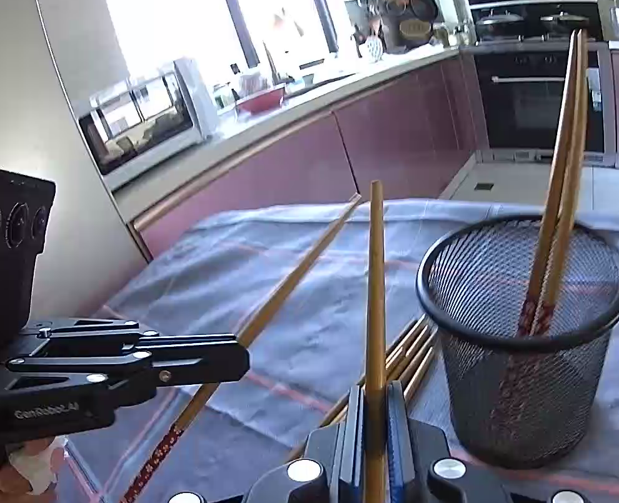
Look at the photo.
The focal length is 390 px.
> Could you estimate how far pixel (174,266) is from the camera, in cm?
about 50.1 cm
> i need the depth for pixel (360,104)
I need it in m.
about 1.299 m
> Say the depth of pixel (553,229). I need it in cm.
about 14.7 cm
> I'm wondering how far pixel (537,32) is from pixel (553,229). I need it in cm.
about 248.7 cm
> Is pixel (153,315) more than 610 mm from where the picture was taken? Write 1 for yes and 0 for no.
0
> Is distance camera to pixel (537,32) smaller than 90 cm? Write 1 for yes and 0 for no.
0
